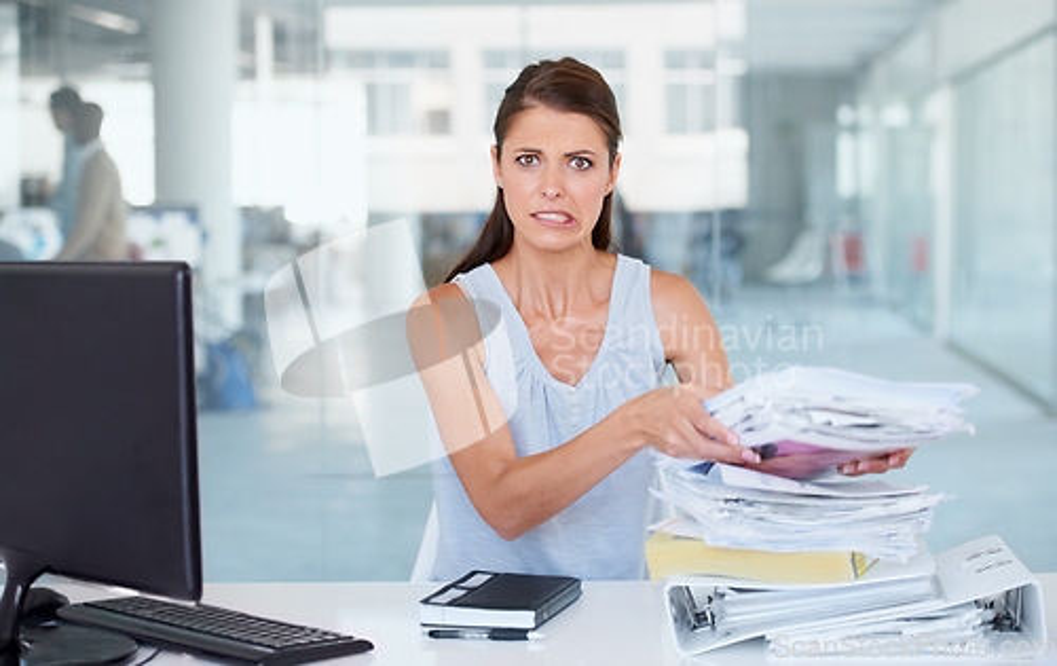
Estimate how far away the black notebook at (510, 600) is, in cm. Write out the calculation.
Opposite edges: (421, 599), (573, 602)
Real span ≈ 18.9 cm
Span in pixels = √((573 - 421)² + (602 - 599)²) = 152 px
Focal length ≈ 1360 px
Depth = focal length × real span / span in pixels = 1360 × 18.9 / 152 = 169.1 cm
